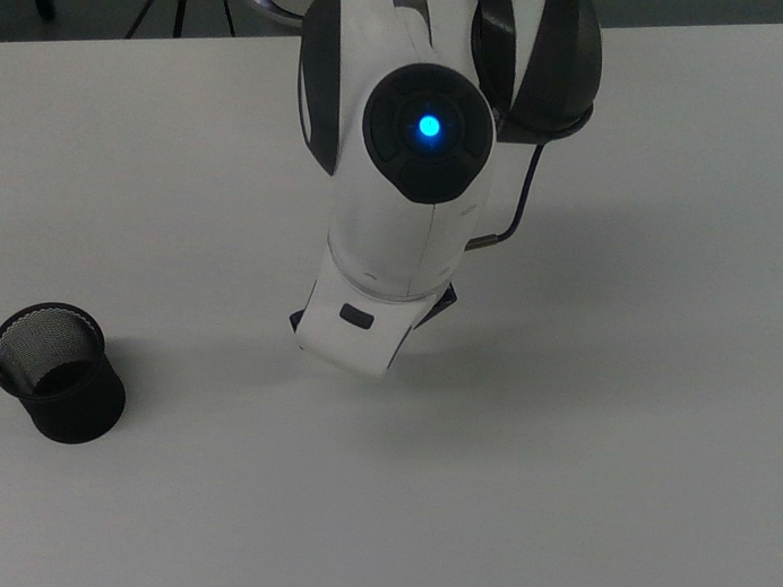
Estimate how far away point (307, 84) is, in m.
0.57
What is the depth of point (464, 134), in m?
0.52
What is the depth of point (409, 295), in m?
0.62
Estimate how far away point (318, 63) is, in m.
0.56
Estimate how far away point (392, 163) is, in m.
0.51
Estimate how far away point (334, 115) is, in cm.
56.0
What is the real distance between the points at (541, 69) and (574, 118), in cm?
4.5
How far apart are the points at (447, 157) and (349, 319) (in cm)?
15.3
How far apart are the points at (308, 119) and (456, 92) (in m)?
0.10
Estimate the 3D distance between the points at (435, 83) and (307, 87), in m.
0.09
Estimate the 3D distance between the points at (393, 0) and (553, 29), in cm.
9.3
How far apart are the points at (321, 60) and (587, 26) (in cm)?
15.4
